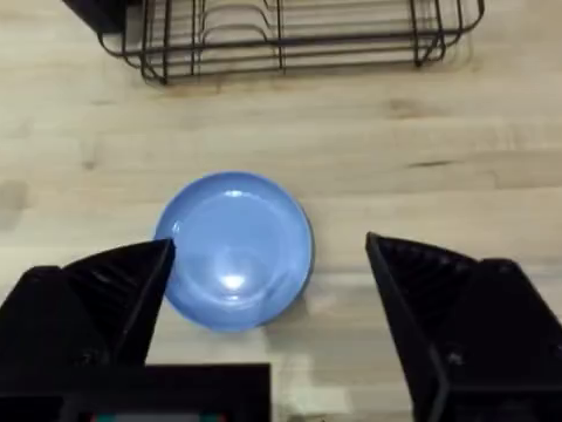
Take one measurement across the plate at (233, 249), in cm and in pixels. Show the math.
Real size ≈ 17.5 cm
Edges: (220, 173), (251, 327)
Size in pixels = sqrt((251 - 220)^2 + (327 - 173)^2) = 157 px
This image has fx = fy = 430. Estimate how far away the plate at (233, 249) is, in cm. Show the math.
Depth = focal length * real size / size in pixels = 430 * 17.5 / 157 = 47.9 cm
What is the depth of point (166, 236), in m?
0.498
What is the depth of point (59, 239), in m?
0.513
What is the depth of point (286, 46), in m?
0.539
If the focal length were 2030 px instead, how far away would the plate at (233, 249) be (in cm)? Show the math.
Depth = focal length * real size / size in pixels = 2030 * 17.5 / 157 = 226.3 cm
